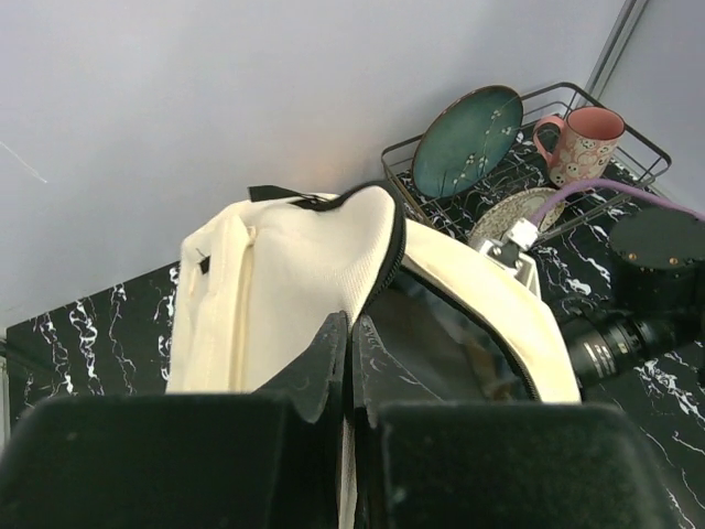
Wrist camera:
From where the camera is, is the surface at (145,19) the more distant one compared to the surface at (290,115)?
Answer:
Nope
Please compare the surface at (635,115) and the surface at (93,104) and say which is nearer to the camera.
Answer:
surface at (93,104)
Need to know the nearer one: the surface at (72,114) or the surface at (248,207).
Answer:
surface at (248,207)
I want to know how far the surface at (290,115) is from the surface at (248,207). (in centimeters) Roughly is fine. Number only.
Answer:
43
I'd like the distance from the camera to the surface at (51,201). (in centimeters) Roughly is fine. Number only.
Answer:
54
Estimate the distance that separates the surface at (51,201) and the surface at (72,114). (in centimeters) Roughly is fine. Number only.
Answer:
13
